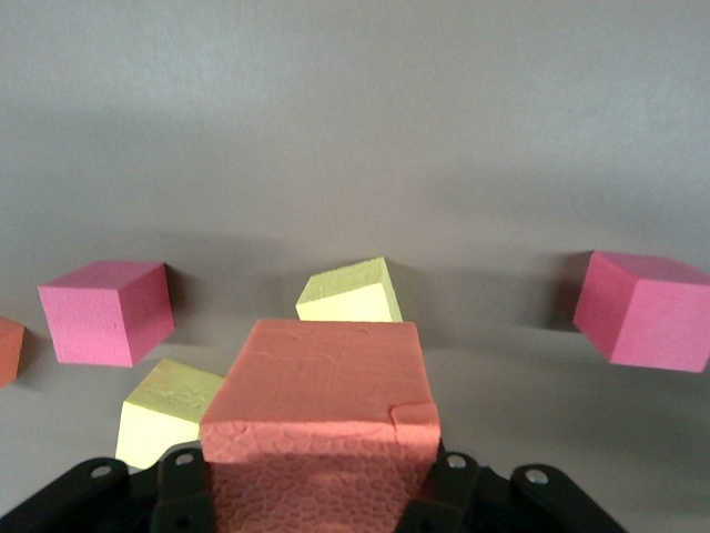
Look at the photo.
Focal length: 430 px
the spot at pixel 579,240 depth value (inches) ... 12
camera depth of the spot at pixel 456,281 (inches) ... 13
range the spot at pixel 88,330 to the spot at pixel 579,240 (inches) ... 14
